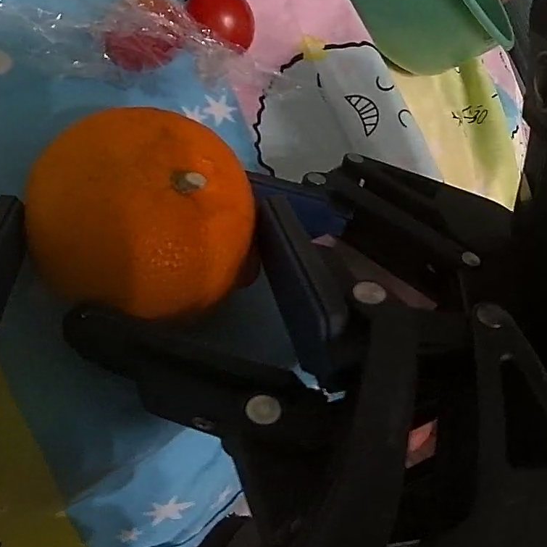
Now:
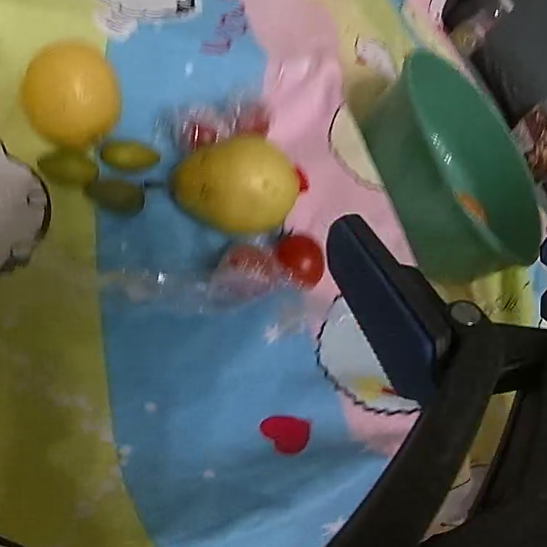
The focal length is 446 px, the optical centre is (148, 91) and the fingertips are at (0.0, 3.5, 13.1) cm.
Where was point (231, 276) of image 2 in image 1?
[123, 29]
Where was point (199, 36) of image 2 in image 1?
out of view
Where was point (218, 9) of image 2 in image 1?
out of view
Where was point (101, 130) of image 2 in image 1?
out of view
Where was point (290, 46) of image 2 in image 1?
out of view
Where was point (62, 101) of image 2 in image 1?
out of view
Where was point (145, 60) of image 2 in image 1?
out of view
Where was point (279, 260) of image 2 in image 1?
[190, 14]
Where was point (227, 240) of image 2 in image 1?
out of view
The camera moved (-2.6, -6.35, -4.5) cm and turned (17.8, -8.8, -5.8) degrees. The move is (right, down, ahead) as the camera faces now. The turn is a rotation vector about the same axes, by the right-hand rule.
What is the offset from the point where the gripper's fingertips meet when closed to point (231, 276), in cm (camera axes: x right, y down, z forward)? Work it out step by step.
Same point in image 1: (123, 29)
Lens distortion: too large to triangulate
Depth by eye ~ 20.6 cm
Right of the camera ~ 4.2 cm
Down from the camera ~ 9.2 cm
From the fingertips = (right, down, depth) - fingertips = (4.2, 9.2, 20.6) - (0.0, 3.5, 13.1) = (4.2, 5.7, 7.5) cm
Between the fingers? no
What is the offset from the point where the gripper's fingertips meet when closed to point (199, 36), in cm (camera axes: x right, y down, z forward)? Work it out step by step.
Same point in image 1: out of view, so can't triangulate
Depth by eye ~ 31.5 cm
Right of the camera = (x - centre x) * depth / focal length = (199 - 148) * 31.5 / 446 = 3.6 cm
Down from the camera = (y - centre y) * depth / focal length = (36 - 91) * 31.5 / 446 = -3.9 cm
From the fingertips = (right, down, depth) - fingertips = (3.6, -3.9, 31.5) - (0.0, 3.5, 13.1) = (3.6, -7.4, 18.4) cm
Between the fingers? no
